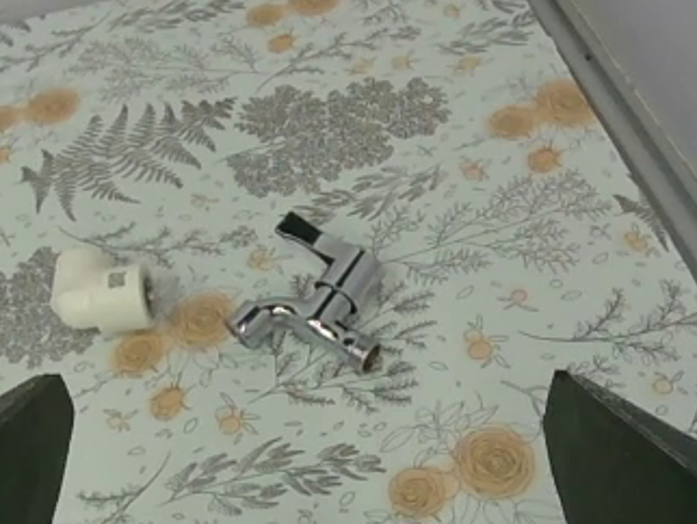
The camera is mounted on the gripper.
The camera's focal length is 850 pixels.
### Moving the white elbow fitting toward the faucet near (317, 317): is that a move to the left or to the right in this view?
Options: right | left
right

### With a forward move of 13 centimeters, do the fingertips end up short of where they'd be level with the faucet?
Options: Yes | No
Yes

